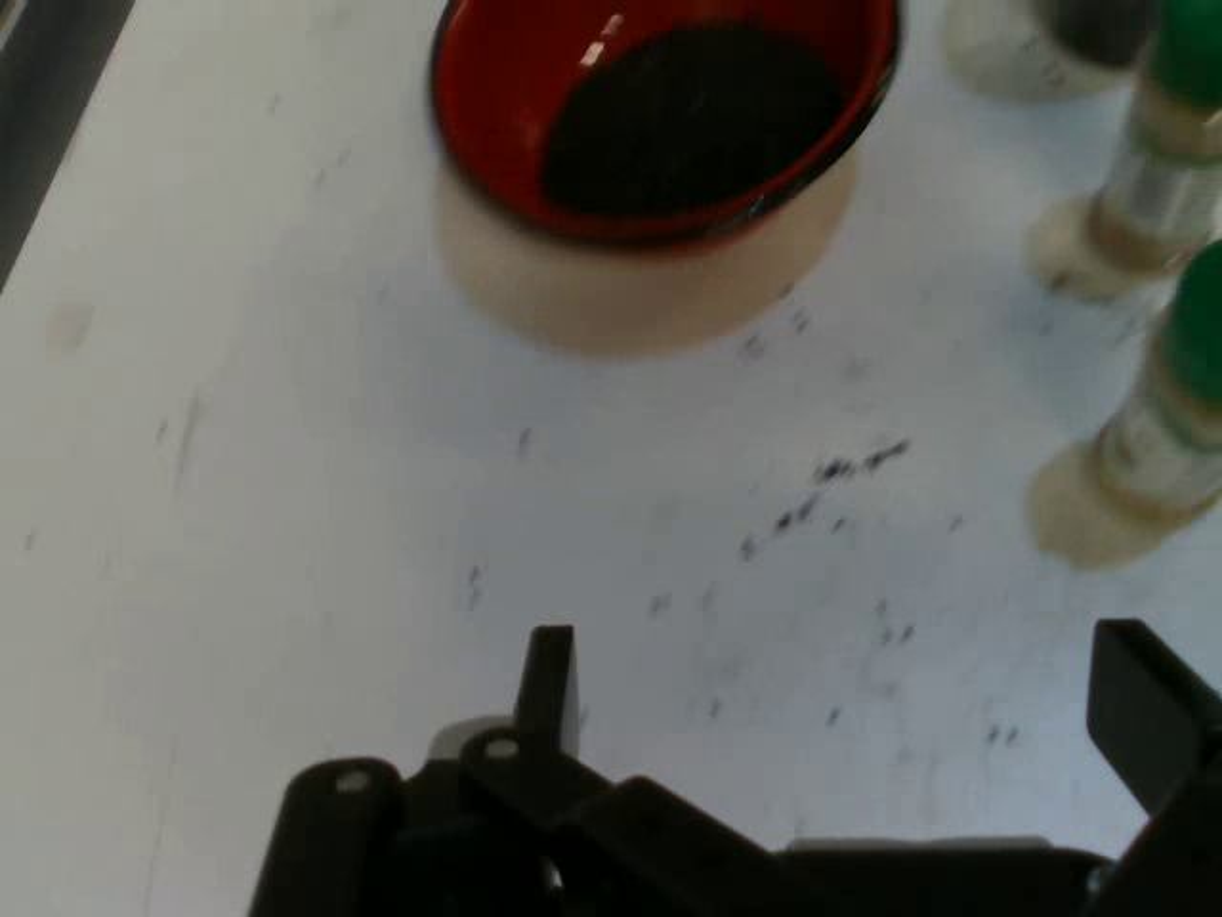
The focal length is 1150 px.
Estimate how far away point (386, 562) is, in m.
0.383
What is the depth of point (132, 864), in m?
0.358
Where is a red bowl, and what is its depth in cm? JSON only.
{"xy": [506, 56], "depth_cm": 42.2}
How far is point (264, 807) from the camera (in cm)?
35.8
